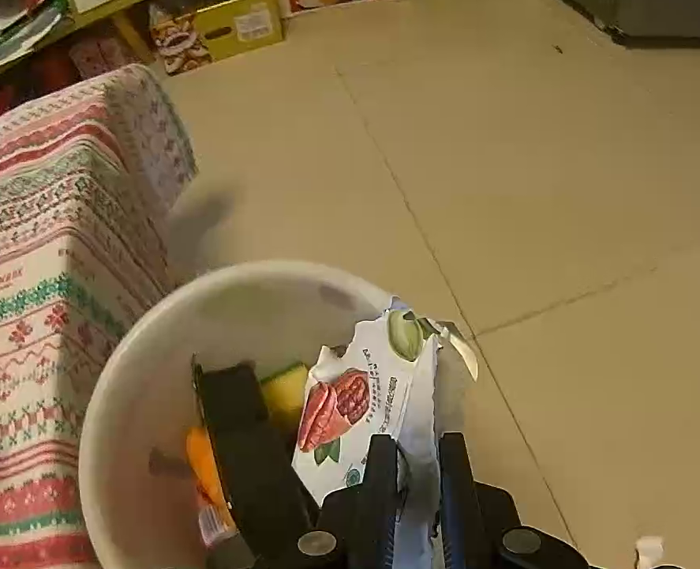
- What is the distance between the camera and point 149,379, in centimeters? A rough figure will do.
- I'd estimate 24cm.
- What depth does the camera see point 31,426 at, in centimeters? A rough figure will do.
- About 20cm.
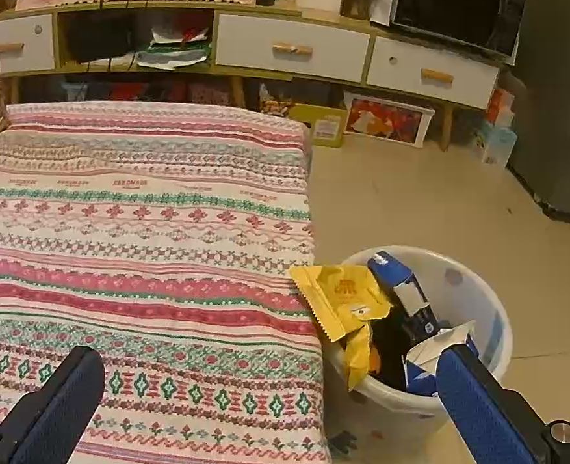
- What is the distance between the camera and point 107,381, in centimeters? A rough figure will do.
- I'd estimate 22cm.
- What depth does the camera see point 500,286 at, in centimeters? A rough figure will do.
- About 84cm.
